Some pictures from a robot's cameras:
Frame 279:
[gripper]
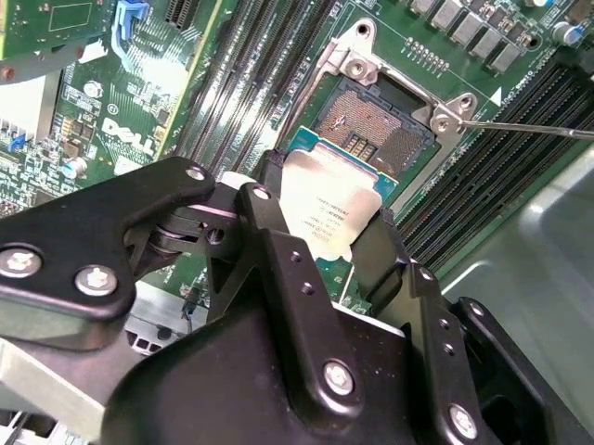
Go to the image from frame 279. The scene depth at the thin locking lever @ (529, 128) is 129 mm.
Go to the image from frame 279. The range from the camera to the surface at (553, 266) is 163 mm.
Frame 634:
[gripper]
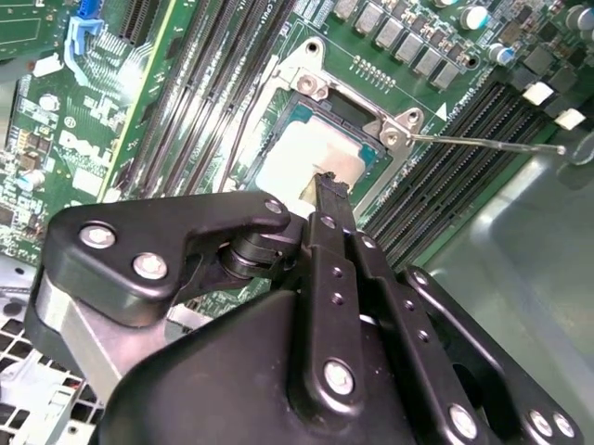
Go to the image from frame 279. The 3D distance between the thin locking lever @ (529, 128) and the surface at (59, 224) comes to 145 mm.
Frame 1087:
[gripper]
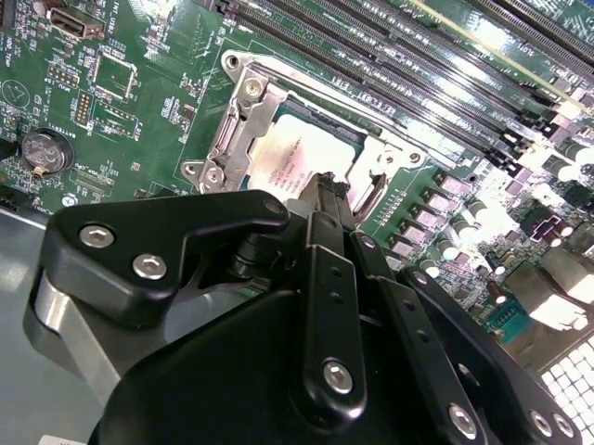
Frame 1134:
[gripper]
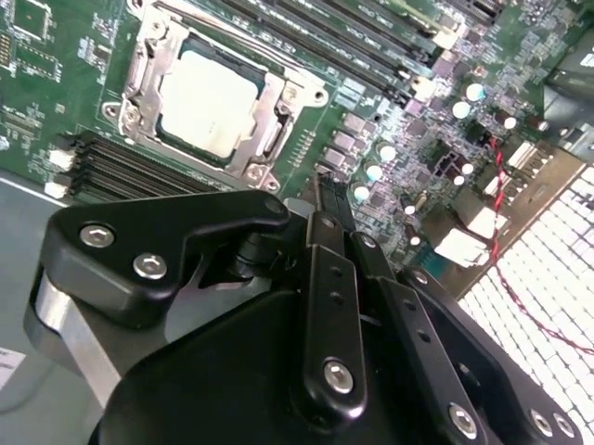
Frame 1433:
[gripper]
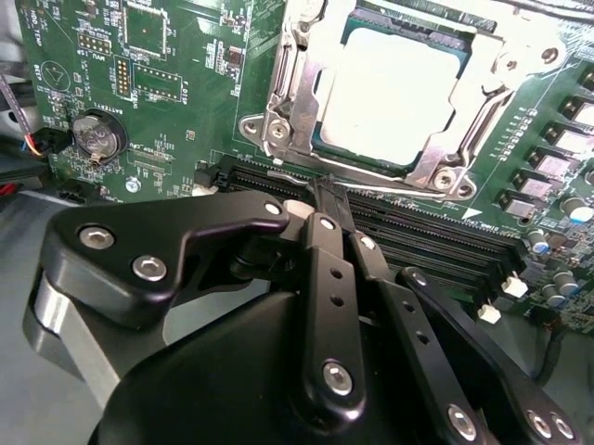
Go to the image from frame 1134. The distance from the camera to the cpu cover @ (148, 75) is 176 mm.
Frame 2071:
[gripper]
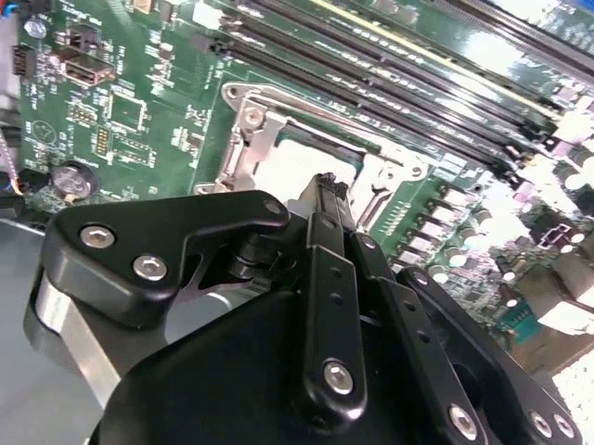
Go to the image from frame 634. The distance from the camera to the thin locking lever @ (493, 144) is 124 mm.
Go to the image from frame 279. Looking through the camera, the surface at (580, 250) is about 157 mm away.
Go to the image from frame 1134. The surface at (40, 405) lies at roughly 132 mm from the camera.
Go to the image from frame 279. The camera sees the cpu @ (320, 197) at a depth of 145 mm.
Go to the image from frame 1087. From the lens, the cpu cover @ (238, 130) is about 165 mm away.
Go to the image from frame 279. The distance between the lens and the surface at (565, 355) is 140 mm.
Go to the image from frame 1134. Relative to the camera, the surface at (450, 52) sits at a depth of 173 mm.
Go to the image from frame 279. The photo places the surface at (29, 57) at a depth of 110 mm.
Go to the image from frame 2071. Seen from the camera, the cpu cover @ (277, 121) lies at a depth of 164 mm.
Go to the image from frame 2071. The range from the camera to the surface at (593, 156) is 159 mm.
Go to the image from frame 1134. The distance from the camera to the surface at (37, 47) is 178 mm.
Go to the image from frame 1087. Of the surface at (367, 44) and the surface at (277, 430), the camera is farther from the surface at (367, 44).
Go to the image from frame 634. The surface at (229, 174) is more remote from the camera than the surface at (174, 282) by 114 mm.
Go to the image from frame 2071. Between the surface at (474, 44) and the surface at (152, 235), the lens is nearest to the surface at (152, 235).
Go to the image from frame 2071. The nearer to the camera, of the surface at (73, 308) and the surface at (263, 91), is the surface at (73, 308).
